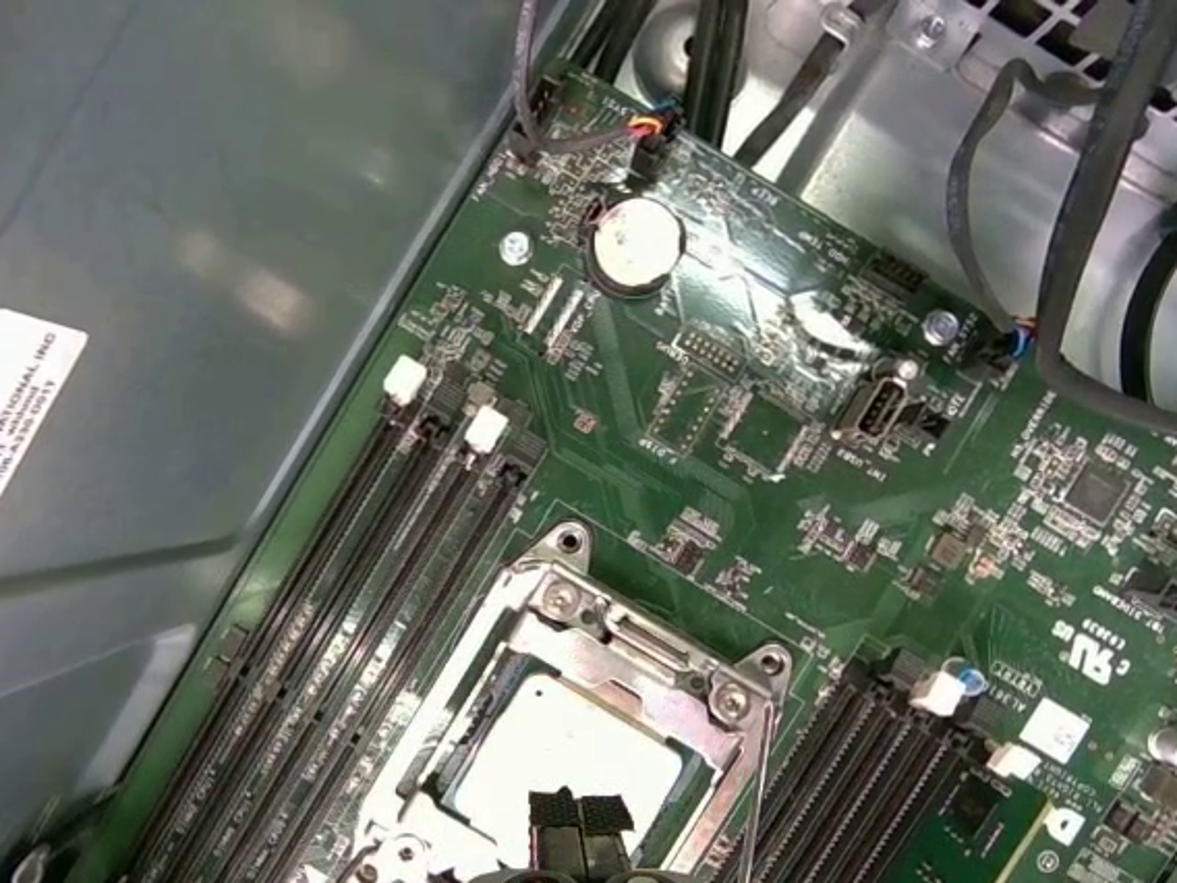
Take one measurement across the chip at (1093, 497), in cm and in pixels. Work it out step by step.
Physical size ≈ 1.3 cm
Edges: (1083, 515), (1111, 467)
Size in pixels = sqrt((1111 - 1083)^2 + (515 - 467)^2) = 56 px
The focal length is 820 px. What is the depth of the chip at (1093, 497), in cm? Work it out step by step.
Depth = focal length * physical size / size in pixels = 820 * 1.3 / 56 = 19.0 cm
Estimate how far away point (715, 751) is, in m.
0.188
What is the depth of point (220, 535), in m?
0.176
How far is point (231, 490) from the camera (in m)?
0.166
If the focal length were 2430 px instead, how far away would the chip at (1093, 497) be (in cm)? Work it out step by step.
Depth = focal length * physical size / size in pixels = 2430 * 1.3 / 56 = 56.4 cm
